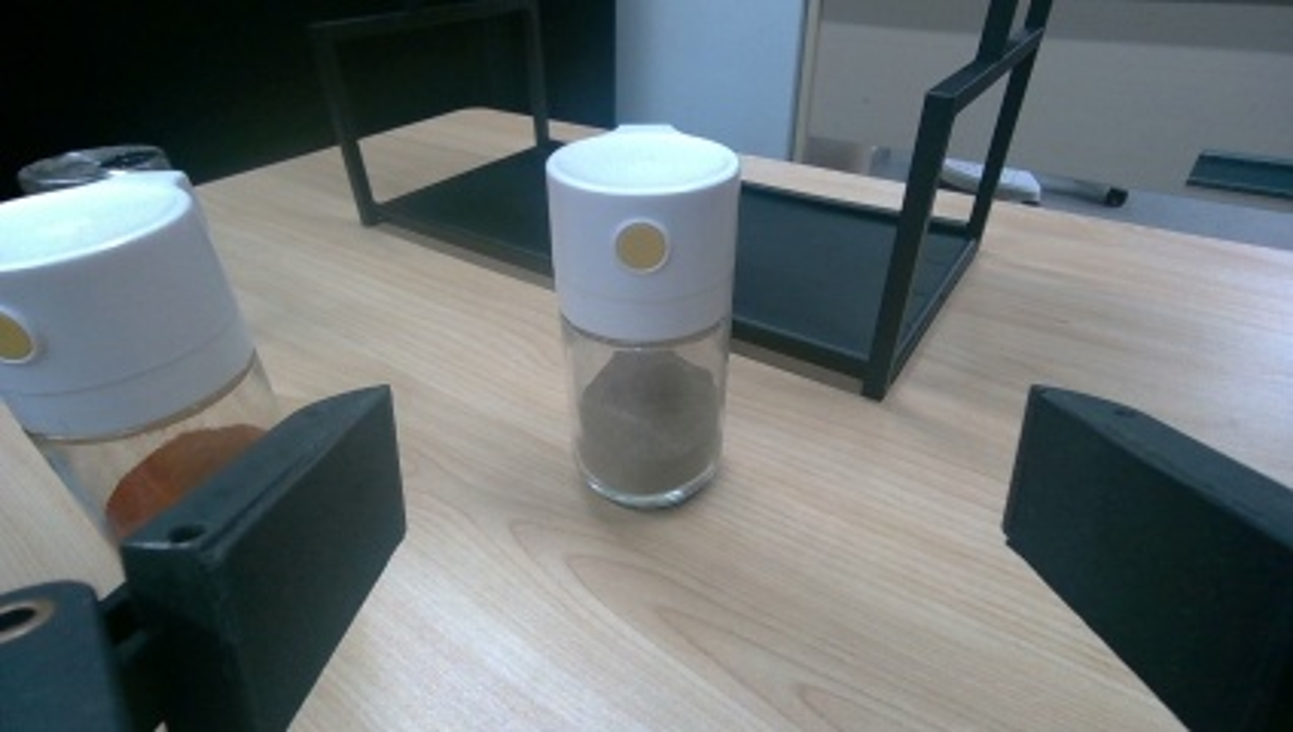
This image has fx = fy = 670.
i wonder if the spice jar located at (644,181) is wider than 10 centimetres
True or false? false
Figure out the length of the spice jar located at (644,181). around 14.8 centimetres
How far does the camera sit from the spice jar located at (644,181)? around 20.5 centimetres
